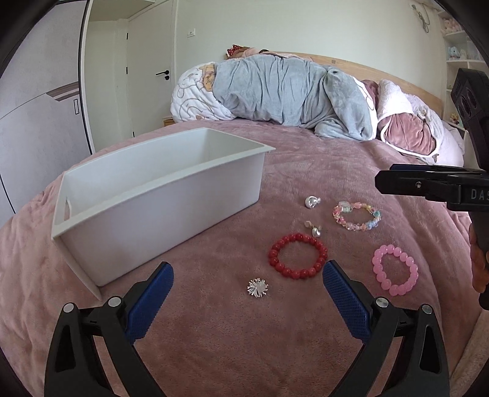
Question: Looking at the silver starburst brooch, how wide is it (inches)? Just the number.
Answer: 0.7

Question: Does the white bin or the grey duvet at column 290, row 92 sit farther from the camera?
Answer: grey duvet

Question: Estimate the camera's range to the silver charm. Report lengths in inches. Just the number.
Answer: 11.5

